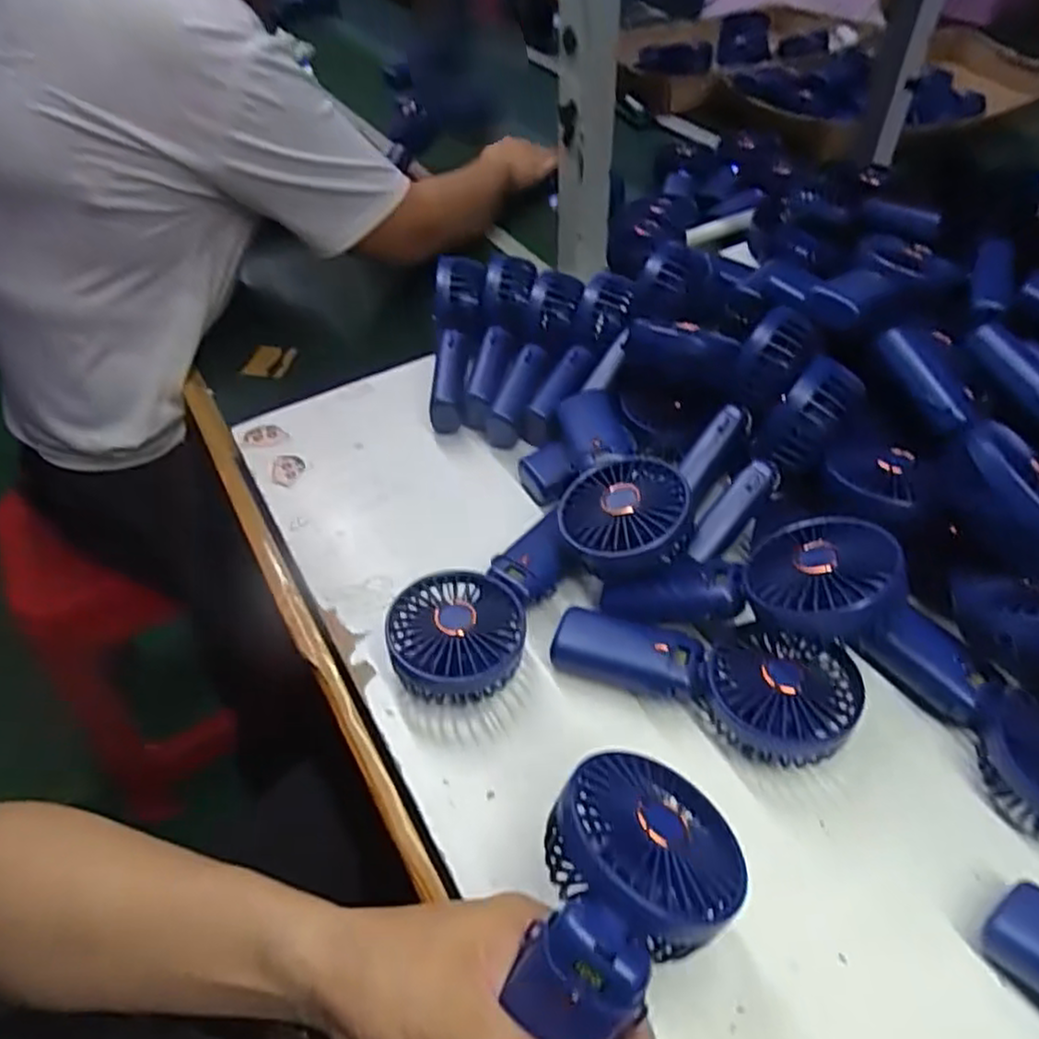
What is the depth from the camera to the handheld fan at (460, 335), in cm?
64.2
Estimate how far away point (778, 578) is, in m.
0.434
